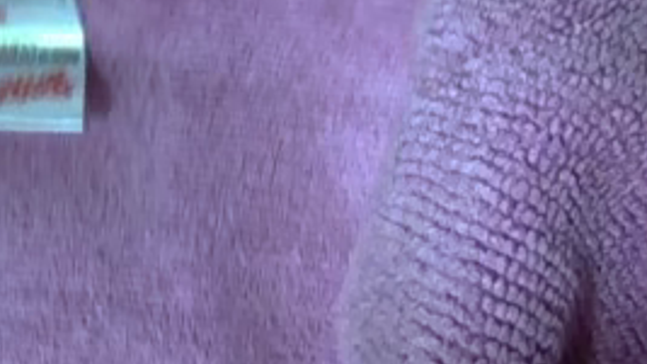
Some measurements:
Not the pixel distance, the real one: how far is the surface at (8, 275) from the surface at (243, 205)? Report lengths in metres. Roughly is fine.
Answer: 0.05 metres.
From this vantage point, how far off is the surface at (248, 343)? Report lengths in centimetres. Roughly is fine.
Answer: 17 centimetres.
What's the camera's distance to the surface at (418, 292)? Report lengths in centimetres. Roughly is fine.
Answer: 10 centimetres.
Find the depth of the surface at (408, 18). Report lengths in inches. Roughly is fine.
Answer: 7 inches.
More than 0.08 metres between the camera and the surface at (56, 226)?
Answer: Yes.
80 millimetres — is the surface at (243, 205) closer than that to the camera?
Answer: No.
